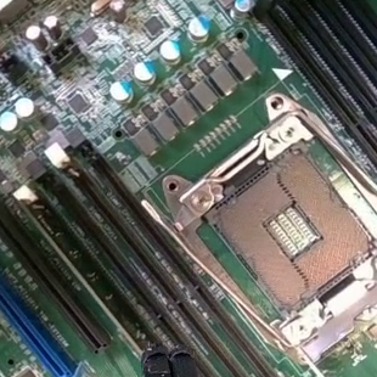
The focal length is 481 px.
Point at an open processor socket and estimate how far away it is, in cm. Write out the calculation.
Location: (291, 226)
Opposite edges: (233, 154), (358, 314)
Size in the image = sqrt((358 - 233)**2 + (314 - 154)**2) = 203 px
Actual size ~ 8.4 cm
Depth = focal length * actual size / size in the image = 481 * 8.4 / 203 = 19.9 cm
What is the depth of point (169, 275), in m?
0.210
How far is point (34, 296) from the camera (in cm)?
21.6
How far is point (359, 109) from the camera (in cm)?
20.3
